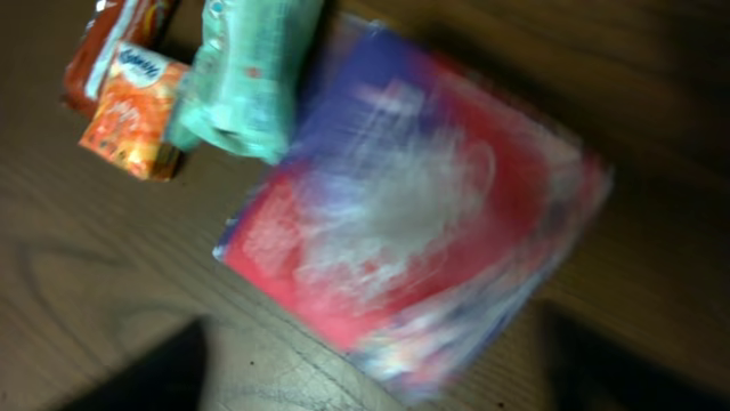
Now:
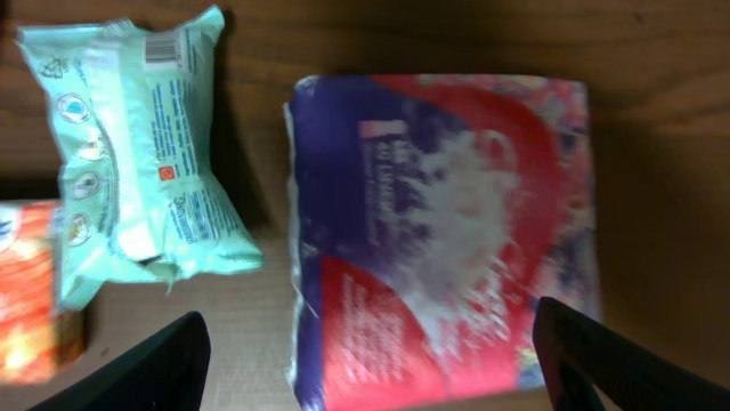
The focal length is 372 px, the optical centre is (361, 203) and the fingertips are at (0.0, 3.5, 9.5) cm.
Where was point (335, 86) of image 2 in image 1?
[388, 43]
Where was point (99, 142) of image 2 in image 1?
[225, 37]
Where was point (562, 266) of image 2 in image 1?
[470, 299]
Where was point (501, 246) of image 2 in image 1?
[432, 244]
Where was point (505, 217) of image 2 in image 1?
[452, 224]
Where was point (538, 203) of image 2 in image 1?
[489, 235]
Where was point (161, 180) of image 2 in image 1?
[249, 77]
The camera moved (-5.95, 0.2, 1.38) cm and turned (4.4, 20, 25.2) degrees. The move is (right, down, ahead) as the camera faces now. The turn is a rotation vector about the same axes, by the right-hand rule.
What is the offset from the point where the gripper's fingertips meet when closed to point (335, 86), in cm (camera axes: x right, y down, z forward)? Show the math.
Match in image 1: (388, 43)
Lens distortion: small
Without the rotation = (388, 43) rotated by (-4.4, -20, -25.2) degrees = (192, 99)
Parallax in x = 192 - 335 = -143 px
Pixels from centre = 192 - 361 = -169 px
Depth = (focal length * move right - pixels from centre * move ahead) / parallax = (372 * (-5.95) - (-169) * 1.38) / (-143) = (-2213.4 - (-233.22)) / (-143) = -1980.18 / (-143) = 13.8 cm
Right of the camera = (x - centre x) * depth / focal length = (335 - 361) * 13.8 / 372 = -1.0 cm
Down from the camera = (y - centre y) * depth / focal length = (86 - 203) * 13.8 / 372 = -4.3 cm
From the fingertips = (right, down, depth) - fingertips = (-1.0, -4.3, 13.8) - (0.0, 3.5, 9.5) = (-1.0, -7.8, 4.3) cm
Is that point where the fingertips would close? no
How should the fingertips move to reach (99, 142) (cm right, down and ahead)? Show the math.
Match in image 1: (225, 37)
Lens distortion: small
Without the rotation = (225, 37) rotated by (-4.4, -20, -25.2) degrees = (-13, 153)
Parallax in x = -13 - 99 = -112 px
Pixels from centre = -13 - 361 = -374 px
Depth = (focal length * move right - pixels from centre * move ahead) / parallax = (372 * (-5.95) - (-374) * 1.38) / (-112) = (-2213.4 - (-516.12)) / (-112) = -1697.28 / (-112) = 15.2 cm
Right of the camera ≈ -10.9 cm
Down from the camera ≈ -2.5 cm
From the fingertips = (right, down, depth) - fingertips = (-10.9, -2.5, 15.2) - (0.0, 3.5, 9.5) = (-10.9, -6.0, 5.7) cm
Is that point where the fingertips would close? no
